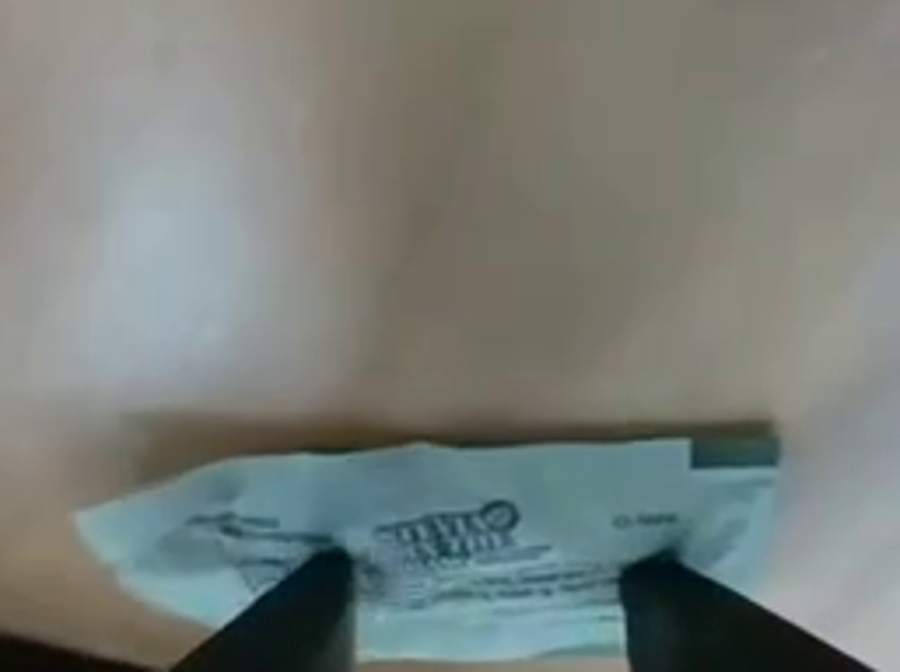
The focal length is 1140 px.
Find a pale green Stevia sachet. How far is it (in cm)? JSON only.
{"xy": [432, 547], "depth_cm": 9.8}
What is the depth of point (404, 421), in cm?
8.7
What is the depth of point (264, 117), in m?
0.067
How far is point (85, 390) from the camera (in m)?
0.088
